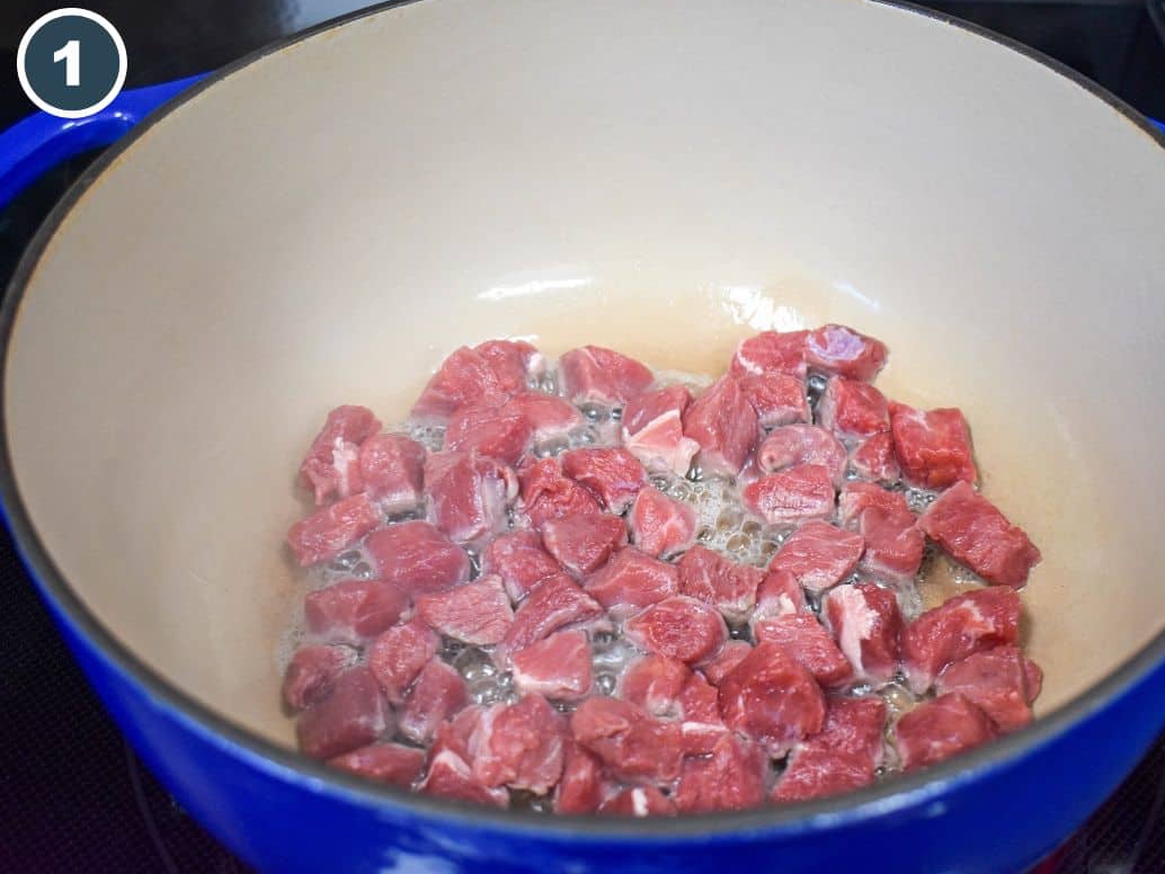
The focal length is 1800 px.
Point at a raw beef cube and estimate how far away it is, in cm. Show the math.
Pixel: (980, 536)
Opposite edges: (931, 502), (1028, 571)
Apparent span = √((1028 − 931)² + (571 − 502)²) = 119 px
Real span ≈ 3.3 cm
Distance = focal length × real span / apparent span = 1800 × 3.3 / 119 = 49.9 cm
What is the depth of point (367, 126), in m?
0.543
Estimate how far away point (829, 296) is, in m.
0.584
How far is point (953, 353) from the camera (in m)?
0.566
